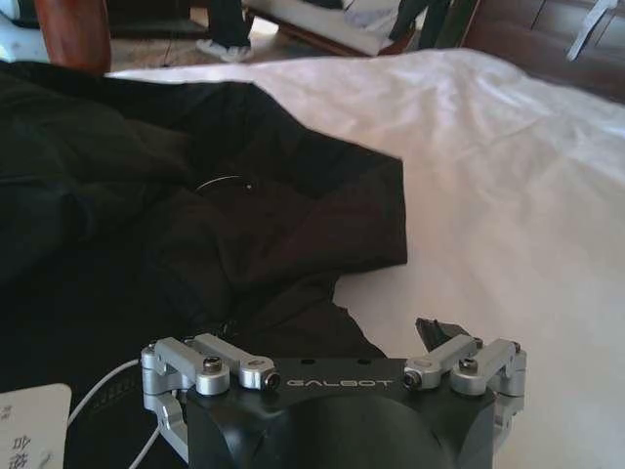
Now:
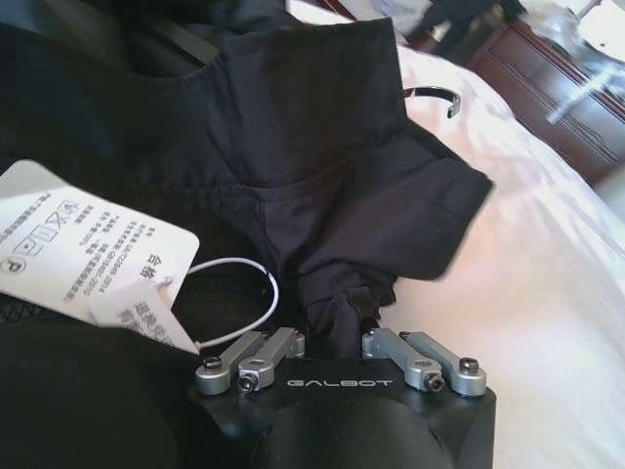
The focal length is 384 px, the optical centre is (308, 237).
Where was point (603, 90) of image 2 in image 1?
[616, 4]
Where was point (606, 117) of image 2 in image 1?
out of view
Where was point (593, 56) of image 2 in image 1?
out of view
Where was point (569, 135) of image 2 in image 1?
[600, 63]
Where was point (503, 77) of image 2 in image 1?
[503, 35]
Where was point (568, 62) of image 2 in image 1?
out of view
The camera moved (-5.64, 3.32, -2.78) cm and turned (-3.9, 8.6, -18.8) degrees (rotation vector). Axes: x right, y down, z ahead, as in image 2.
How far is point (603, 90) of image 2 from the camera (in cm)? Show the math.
Same point in image 1: (616, 4)
Lens distortion: small
With the camera's turn undone = (616, 4) rotated by (3.9, -8.6, 18.8) degrees = (595, 92)
Parallax in x = 595 - 603 = -8 px, too small to triangulate
Depth by eye ~ 221.3 cm
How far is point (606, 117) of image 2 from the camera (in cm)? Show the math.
Same point in image 1: out of view, so can't triangulate
Depth by eye ~ 222.8 cm
